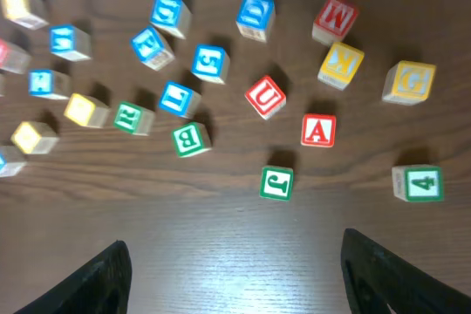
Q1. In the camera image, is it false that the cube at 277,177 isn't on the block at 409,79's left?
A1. yes

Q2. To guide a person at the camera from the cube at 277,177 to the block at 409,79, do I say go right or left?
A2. right

